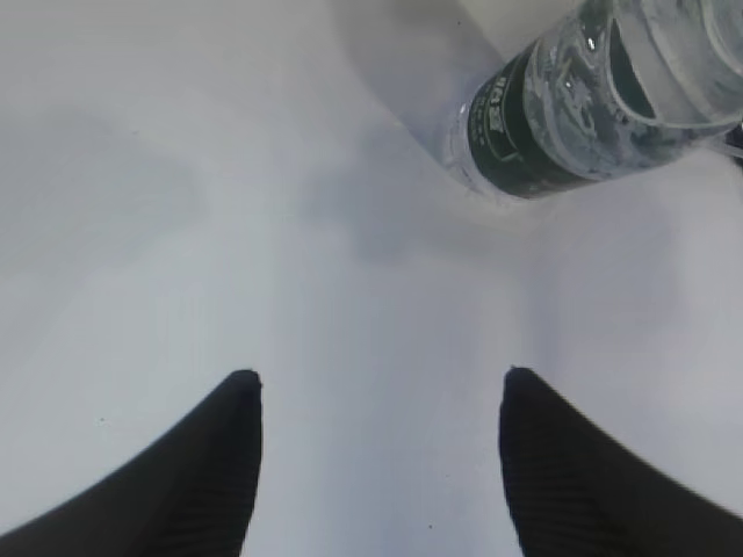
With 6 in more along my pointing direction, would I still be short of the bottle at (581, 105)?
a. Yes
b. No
b. No
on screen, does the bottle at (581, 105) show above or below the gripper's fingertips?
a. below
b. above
b. above
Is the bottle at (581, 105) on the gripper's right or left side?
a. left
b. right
b. right
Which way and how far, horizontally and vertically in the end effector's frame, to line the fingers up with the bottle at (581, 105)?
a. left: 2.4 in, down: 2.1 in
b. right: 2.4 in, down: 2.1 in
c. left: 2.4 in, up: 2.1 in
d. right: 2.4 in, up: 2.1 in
d. right: 2.4 in, up: 2.1 in
